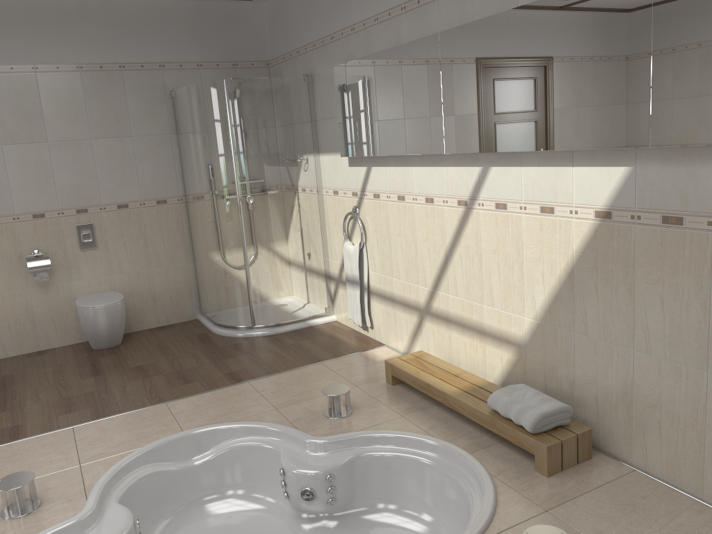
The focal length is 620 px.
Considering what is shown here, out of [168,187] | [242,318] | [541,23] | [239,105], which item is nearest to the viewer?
[541,23]

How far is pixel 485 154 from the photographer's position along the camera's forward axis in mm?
3041

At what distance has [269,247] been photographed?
4643mm

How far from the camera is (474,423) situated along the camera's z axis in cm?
304

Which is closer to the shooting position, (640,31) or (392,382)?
(640,31)

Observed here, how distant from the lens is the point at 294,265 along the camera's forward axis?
475 cm

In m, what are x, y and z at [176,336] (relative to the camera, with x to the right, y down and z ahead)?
(-1.42, 0.55, 4.89)

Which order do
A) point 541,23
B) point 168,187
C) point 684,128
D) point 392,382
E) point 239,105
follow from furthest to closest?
point 168,187 → point 239,105 → point 392,382 → point 541,23 → point 684,128

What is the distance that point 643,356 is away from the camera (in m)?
2.42

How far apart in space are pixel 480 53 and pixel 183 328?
3364mm

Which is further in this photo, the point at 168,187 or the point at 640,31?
the point at 168,187

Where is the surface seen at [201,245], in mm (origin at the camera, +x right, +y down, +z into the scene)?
(-1233, -175, 4915)

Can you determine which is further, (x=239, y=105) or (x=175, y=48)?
(x=175, y=48)

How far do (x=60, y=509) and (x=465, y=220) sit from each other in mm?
2313

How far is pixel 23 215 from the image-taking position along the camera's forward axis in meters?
4.61

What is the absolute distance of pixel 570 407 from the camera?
2.63 meters

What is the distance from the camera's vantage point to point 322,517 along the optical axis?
2.94 meters

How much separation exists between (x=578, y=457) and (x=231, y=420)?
68.7 inches

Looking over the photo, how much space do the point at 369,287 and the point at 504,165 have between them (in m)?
1.67

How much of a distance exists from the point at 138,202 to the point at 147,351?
1.24 meters

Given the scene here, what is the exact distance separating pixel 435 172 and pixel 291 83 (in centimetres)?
165

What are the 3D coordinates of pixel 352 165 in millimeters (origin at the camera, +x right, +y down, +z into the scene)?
(-27, -709, 4290)

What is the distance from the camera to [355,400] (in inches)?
135
